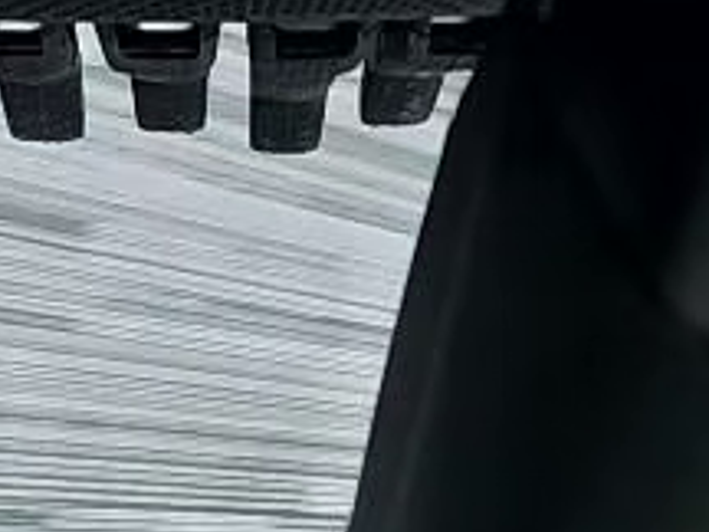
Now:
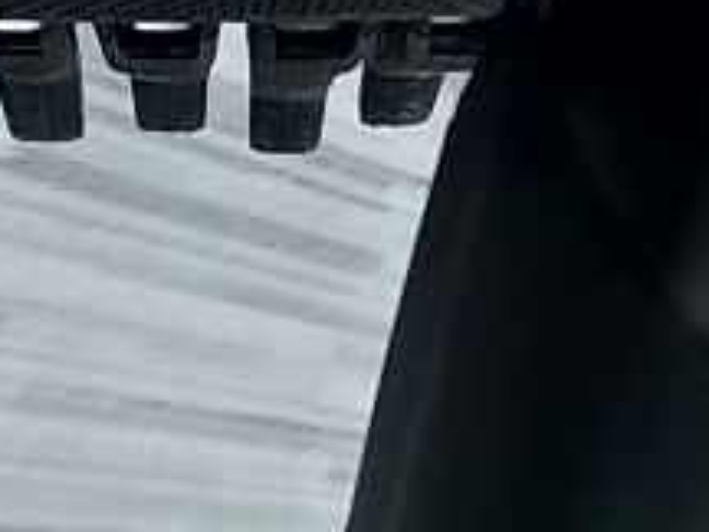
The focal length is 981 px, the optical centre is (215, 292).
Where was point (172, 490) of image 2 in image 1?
[257, 386]
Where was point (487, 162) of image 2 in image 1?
on the gripper
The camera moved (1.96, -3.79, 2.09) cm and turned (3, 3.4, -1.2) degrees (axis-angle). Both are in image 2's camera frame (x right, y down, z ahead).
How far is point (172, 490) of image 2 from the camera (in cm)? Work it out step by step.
Match in image 1: (257, 386)
Lens distortion: small
Corrected for the turn = (257, 386) rotated by (-3, -3.4, 1.2) degrees = (196, 438)
Disparity in y = 438 − 490 = -52 px
Pixels from centre = 438 − 292 = 146 px
Depth = (focal length × move down − pixels from centre × move ahead) ÷ disparity = (981 × (-3.79) − 146 × 2.09) ÷ (-52) = (-3717.99 − 305.14) ÷ (-52) = -4023.13 ÷ (-52) = 77.4 cm
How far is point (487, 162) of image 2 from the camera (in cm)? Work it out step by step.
Match in image 1: it moves with the camera, so can't triangulate
Depth ≈ 5.3 cm
